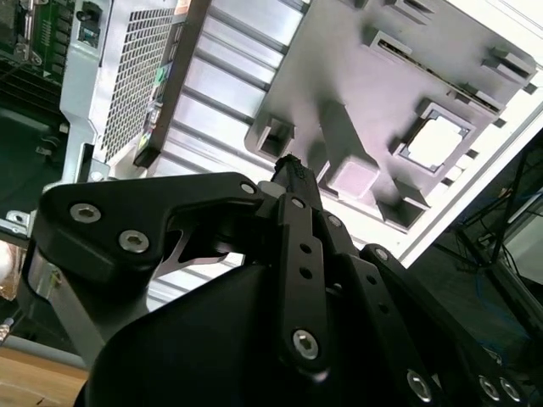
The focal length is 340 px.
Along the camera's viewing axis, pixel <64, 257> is 0.072 m out.
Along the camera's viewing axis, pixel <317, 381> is 0.061 m out.
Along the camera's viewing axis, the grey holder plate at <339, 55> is 0.317 m out.
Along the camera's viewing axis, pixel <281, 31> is 0.314 m out.
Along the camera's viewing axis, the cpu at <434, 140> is 0.341 m out.
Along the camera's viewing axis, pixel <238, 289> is 0.080 m out.
